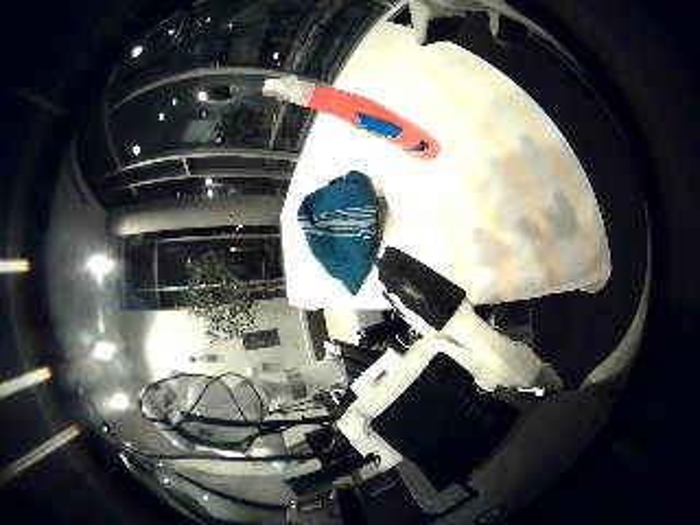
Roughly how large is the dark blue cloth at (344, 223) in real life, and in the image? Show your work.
Real size ≈ 23.8 cm
Opposite edges: (326, 186), (369, 272)
Apparent size = √((369 − 326)² + (272 − 186)²) = 96 px
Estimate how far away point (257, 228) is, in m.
3.147
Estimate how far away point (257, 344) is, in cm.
248.4
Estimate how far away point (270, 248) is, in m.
3.289
